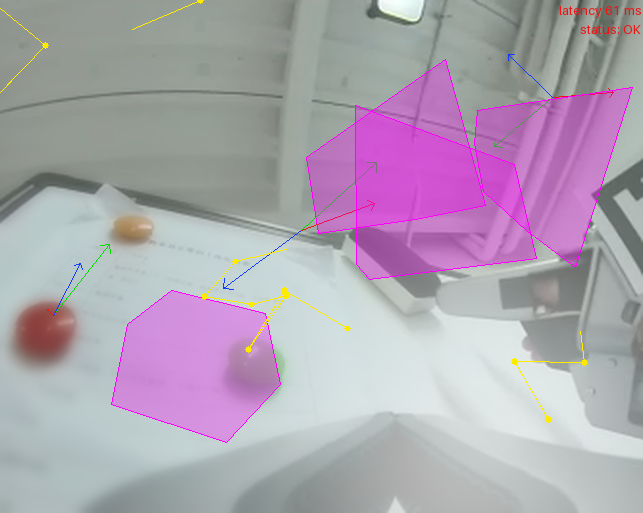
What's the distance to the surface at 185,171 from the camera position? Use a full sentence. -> Looking through the camera, the surface at 185,171 is about 1.32 m away.
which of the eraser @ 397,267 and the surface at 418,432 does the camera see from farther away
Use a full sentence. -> Measured from the camera, the farther of the eraser @ 397,267 and the surface at 418,432 is the eraser @ 397,267.
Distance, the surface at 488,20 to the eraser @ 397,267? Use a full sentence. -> The surface at 488,20 and the eraser @ 397,267 sit about 1.79 m from each other.
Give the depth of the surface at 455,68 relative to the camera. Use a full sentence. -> The surface at 455,68 appears at a camera distance of 1.32 m.
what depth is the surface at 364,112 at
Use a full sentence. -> From where the picture was taken, the surface at 364,112 is about 1.38 m away.
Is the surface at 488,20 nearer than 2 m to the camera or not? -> yes
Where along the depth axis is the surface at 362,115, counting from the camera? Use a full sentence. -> Measured from the camera, the surface at 362,115 is 1.38 m away.
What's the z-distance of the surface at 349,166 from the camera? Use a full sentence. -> The surface at 349,166 sits 1.50 m from the camera.
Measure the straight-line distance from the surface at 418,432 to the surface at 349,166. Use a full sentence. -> The segment joining the surface at 418,432 and the surface at 349,166 has a length of 1.52 m.
